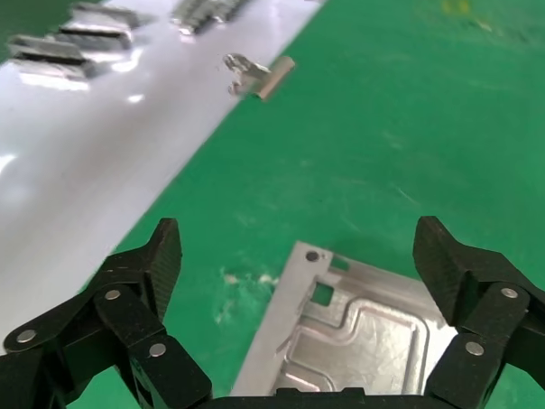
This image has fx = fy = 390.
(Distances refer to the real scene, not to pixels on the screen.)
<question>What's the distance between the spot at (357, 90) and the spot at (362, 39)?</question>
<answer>0.089 meters</answer>
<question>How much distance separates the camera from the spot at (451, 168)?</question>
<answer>0.305 meters</answer>
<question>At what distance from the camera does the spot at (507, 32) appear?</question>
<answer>0.413 meters</answer>
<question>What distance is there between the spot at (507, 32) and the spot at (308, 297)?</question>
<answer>0.370 meters</answer>
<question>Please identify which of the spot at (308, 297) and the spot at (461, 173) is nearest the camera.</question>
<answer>the spot at (308, 297)</answer>
